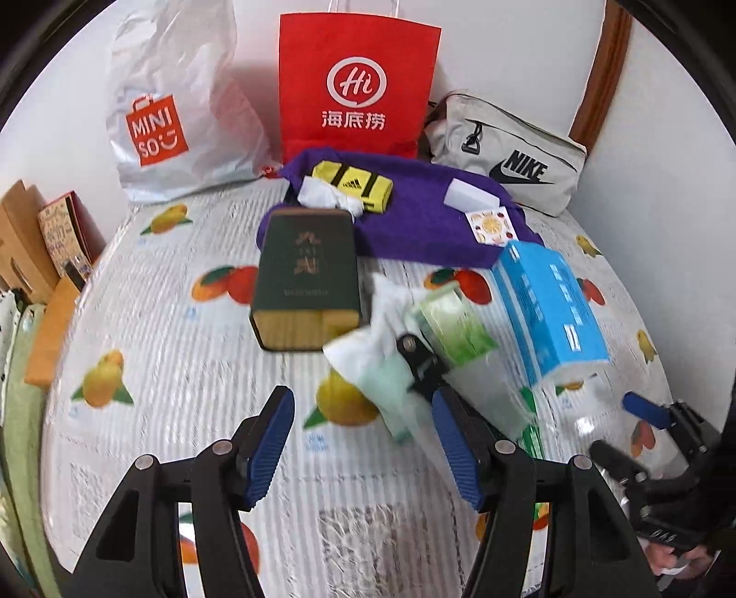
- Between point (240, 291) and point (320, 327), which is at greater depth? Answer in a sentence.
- Point (240, 291) is further away.
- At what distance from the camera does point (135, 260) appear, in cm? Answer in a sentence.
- It's 27 cm away.
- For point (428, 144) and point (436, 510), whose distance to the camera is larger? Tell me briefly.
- Point (428, 144), by depth.
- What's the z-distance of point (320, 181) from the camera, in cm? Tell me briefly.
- Maybe 31 cm.
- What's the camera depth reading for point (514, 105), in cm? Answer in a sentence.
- It's roughly 43 cm from the lens.
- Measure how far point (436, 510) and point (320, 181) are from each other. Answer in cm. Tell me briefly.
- Straight line: 36 cm.
